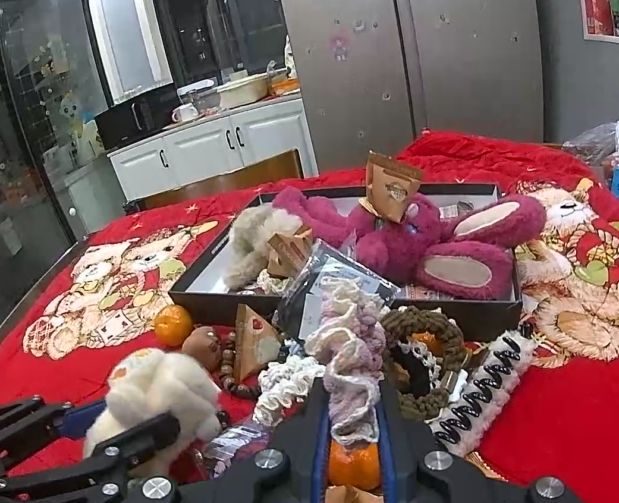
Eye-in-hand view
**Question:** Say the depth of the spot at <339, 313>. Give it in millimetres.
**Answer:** I'd say 126 mm.

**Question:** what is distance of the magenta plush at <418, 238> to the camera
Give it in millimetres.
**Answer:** It's 299 mm away.

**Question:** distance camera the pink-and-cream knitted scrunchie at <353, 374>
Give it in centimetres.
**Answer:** 11.4 cm or so.

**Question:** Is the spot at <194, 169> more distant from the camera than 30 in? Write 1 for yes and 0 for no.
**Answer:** 1

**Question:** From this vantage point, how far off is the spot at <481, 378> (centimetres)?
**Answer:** Approximately 19.3 cm.

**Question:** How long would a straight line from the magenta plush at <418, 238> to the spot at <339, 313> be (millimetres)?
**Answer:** Estimated: 194 mm.

